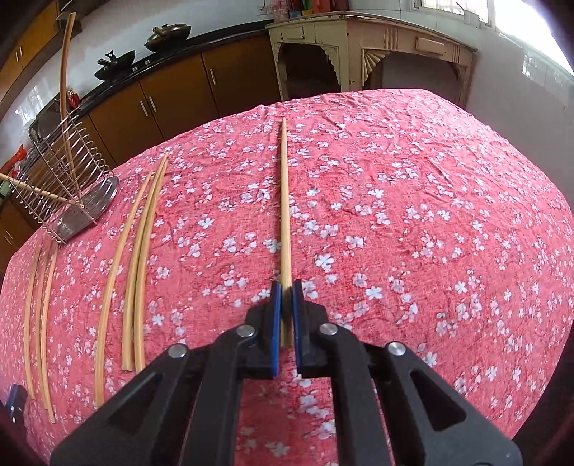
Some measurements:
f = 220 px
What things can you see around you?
You can see thin wooden sticks, a metal wire holder, a floral tablecloth, brown cabinets, dark pans on a counter and a worn wooden piece of furniture.

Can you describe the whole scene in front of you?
You are looking across a table with a pink-red cloth covered in small white flowers, in what looks like a kitchen. Several thin wooden sticks lie on the left side of the cloth near a metal wire holder, and another stick is in front of your dark gripper. Behind the table are brown cabinets with a dark countertop and a worn wooden piece of furniture.

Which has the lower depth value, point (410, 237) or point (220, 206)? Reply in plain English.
Point (410, 237) is closest.

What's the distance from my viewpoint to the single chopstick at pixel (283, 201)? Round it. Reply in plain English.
Close to 17 cm.

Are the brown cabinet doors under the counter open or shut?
They are shut.

